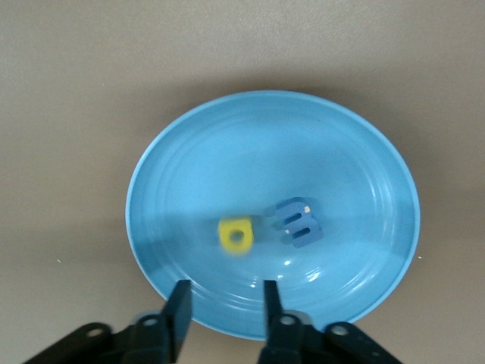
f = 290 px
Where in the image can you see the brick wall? I can't tell, because I don't see any brick wall.
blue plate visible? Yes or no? yes
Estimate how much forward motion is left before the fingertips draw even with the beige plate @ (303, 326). I can't answer that: there isn't a beige plate in the photo.
